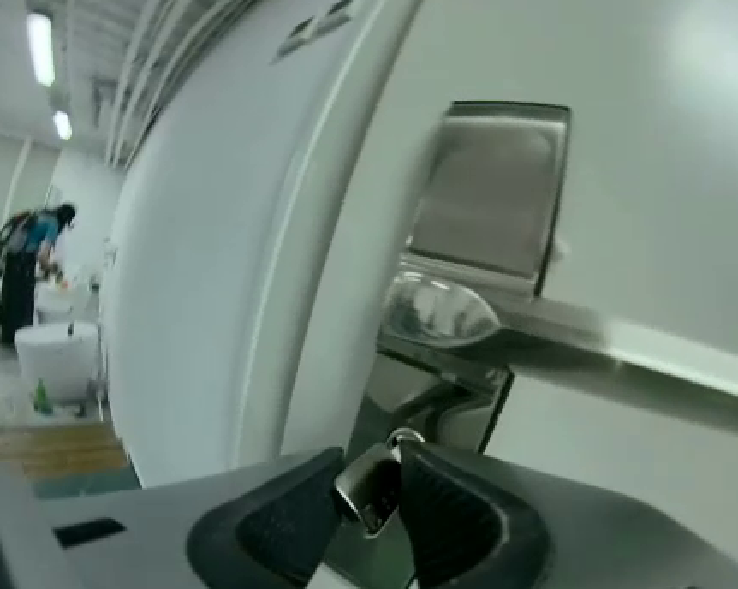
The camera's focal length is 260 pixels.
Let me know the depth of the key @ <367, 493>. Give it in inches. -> 3 in
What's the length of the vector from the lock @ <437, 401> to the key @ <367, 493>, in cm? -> 5 cm
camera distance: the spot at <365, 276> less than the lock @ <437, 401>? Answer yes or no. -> no
